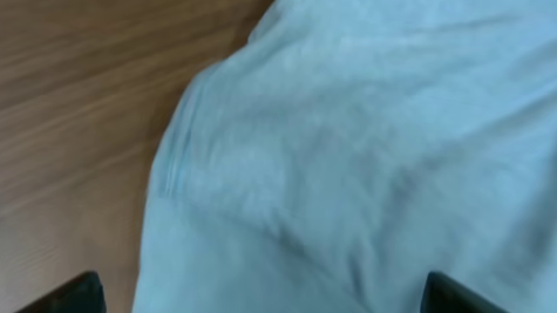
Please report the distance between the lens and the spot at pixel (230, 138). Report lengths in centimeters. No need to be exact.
21
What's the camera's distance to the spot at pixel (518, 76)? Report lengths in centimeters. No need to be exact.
28
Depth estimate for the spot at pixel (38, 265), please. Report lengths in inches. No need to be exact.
7
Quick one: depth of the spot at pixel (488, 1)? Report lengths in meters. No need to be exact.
0.29
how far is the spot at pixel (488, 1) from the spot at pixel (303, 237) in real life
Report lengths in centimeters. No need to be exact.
23
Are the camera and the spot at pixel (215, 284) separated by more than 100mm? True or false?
true
